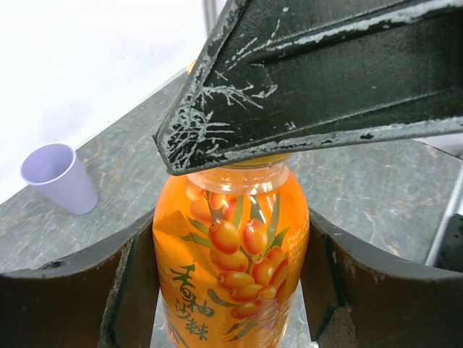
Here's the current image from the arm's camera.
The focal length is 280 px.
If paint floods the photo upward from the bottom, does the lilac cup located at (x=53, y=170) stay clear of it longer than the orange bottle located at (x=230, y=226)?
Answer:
yes
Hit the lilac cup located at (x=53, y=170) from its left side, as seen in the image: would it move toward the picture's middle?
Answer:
yes
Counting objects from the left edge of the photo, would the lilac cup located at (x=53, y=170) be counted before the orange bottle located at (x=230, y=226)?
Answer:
yes
